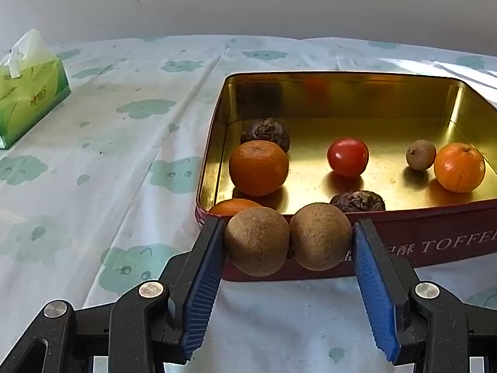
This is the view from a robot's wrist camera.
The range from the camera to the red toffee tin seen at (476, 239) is 17.0 cm.
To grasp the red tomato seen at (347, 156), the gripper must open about 3.1 cm.
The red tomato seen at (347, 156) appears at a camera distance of 23.9 cm.
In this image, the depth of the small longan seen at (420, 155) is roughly 24.6 cm.
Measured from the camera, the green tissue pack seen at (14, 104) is 26.9 cm away.
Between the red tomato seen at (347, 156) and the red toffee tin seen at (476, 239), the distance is 10.9 cm.
